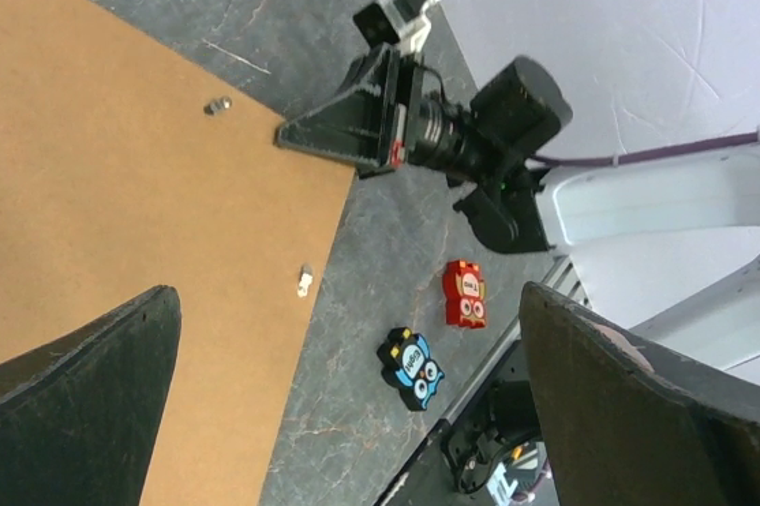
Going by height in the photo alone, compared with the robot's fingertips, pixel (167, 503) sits lower.
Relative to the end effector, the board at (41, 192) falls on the left.
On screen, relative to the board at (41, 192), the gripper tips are lower.
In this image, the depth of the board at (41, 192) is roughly 33.6 centimetres.
